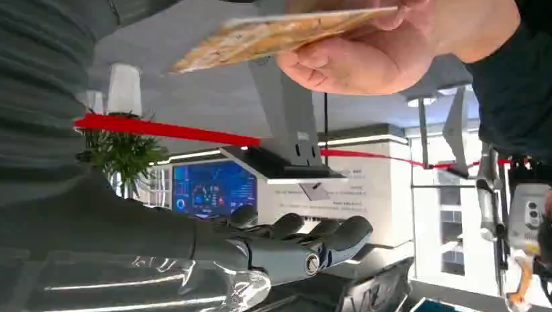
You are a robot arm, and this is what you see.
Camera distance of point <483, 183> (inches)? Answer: 66.0 inches.
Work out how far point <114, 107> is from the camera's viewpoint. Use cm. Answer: 251.6 centimeters.
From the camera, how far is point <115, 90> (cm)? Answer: 254.2 centimeters.
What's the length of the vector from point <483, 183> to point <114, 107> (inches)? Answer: 110.5 inches.
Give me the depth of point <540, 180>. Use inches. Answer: 54.6 inches.
